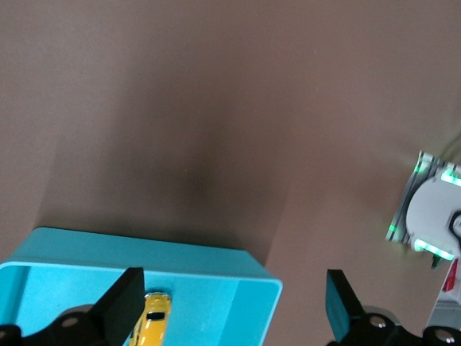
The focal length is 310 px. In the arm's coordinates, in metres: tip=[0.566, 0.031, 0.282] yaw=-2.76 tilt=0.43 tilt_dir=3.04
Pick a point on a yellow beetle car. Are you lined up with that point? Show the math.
Yellow beetle car: pixel (152, 320)
Where the gripper would land: (169, 151)
Gap right in the image: about -0.052 m
Gap up in the image: about -0.234 m
Image right, in the arm's axes = (cos(yaw), sin(yaw)) = (cos(-2.76), sin(-2.76)) = (-0.928, -0.372)
Image up, in the arm's axes = (-sin(yaw), cos(yaw)) = (0.372, -0.928)
Move = gap right * image right + gap up * image up = -0.052 * (-0.928, -0.372) + (-0.234) * (0.372, -0.928) = (-0.039, 0.236) m
New position = tip + move = (0.566, 0.031) + (-0.039, 0.236) = (0.527, 0.267) m
Distance to move = sqrt((-0.039)^2 + 0.236^2) = 0.239 m
Lined up (within 0.02 m)? 0.239 >= 0.02, so no
